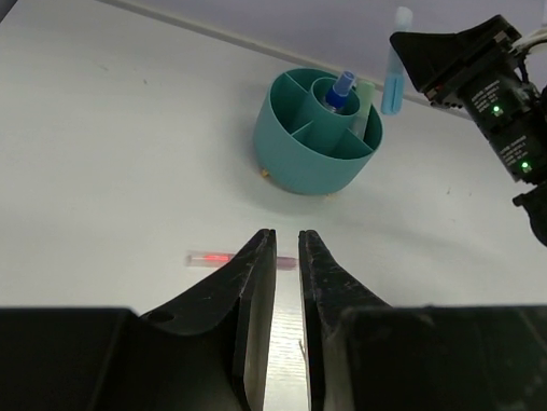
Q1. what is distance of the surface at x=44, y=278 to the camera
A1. ~39.3 centimeters

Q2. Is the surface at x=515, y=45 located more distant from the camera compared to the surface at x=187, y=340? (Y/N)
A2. Y

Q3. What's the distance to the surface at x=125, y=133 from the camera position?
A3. ~50.4 centimeters

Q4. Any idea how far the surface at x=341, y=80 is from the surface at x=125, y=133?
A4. ~25.9 centimeters

